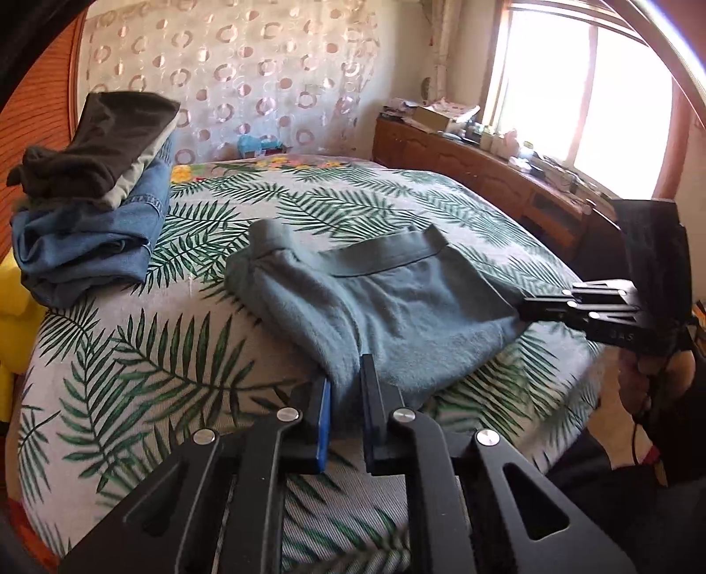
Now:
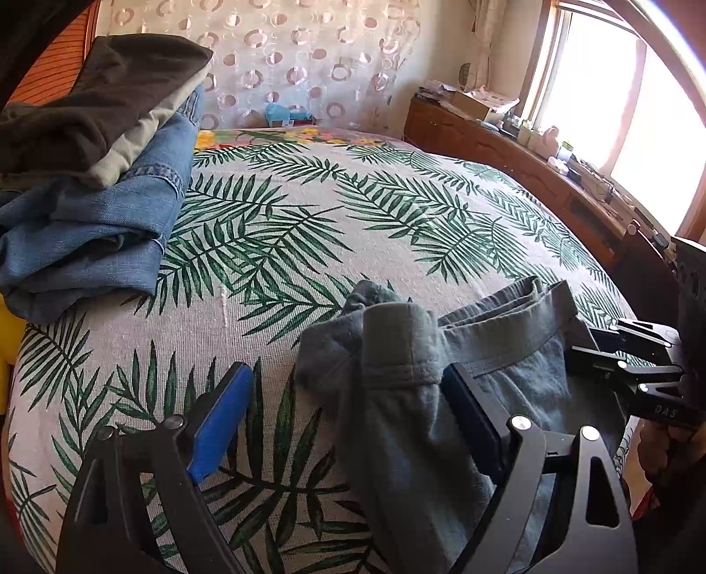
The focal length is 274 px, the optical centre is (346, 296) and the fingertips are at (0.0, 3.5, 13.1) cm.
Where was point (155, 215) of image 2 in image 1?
[145, 228]
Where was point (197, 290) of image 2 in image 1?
[173, 277]
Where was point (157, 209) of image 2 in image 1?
[146, 224]
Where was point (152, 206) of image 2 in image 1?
[143, 222]
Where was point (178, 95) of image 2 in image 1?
[155, 144]
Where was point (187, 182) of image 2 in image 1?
[166, 208]
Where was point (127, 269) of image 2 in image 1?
[126, 263]
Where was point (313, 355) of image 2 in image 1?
[245, 307]
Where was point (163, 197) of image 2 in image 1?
[150, 216]
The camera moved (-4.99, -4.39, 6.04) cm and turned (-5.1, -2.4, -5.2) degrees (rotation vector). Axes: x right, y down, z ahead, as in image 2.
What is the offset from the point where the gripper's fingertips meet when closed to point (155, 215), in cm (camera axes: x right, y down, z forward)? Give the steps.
Same point in image 1: (145, 228)
Lens distortion: too large to triangulate
Depth by eye: about 12.4 cm
Right of the camera: about -10.9 cm
Down from the camera: about -4.7 cm
Offset = (right, down, depth) - fingertips = (-10.9, -4.7, 12.4) - (0.0, 3.5, 13.1) = (-10.9, -8.2, -0.7) cm
If I closed now, would that point be between the fingertips? no
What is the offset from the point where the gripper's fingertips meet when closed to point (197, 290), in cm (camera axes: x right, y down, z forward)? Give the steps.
Same point in image 1: (173, 277)
Lens distortion: too large to triangulate
Depth by eye: about 14.5 cm
Right of the camera: about -8.8 cm
Down from the camera: about -0.3 cm
Offset = (right, down, depth) - fingertips = (-8.8, -0.3, 14.5) - (0.0, 3.5, 13.1) = (-8.8, -3.8, 1.4) cm
If I closed now, would that point be between the fingertips? no
